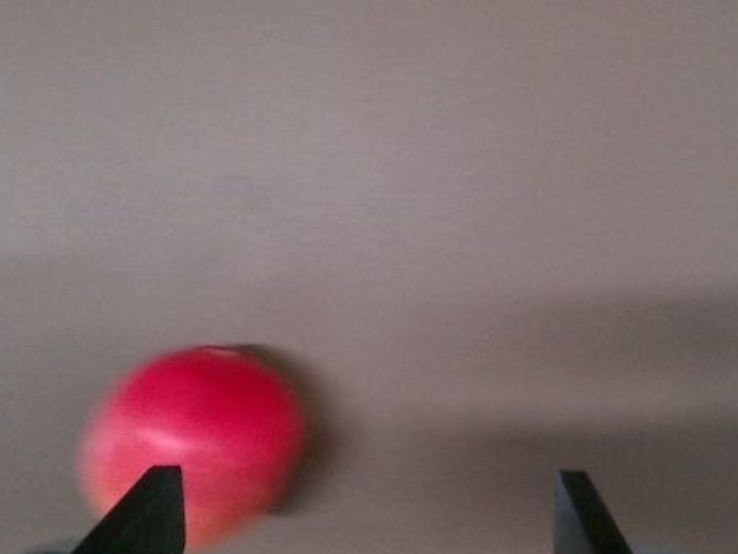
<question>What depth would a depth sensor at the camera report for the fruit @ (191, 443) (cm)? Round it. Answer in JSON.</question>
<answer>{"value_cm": 23}</answer>
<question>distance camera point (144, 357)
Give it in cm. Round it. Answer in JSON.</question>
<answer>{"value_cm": 31}</answer>
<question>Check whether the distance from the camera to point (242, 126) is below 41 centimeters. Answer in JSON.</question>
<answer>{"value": true}</answer>
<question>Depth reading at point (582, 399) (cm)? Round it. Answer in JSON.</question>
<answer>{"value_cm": 26}</answer>
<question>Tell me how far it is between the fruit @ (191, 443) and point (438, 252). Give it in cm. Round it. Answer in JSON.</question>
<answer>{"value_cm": 12}</answer>
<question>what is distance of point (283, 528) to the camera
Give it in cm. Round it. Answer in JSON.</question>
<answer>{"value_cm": 30}</answer>
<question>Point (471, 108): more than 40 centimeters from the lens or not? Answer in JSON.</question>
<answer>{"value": false}</answer>
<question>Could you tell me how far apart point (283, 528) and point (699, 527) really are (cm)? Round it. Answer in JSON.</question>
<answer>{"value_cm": 18}</answer>
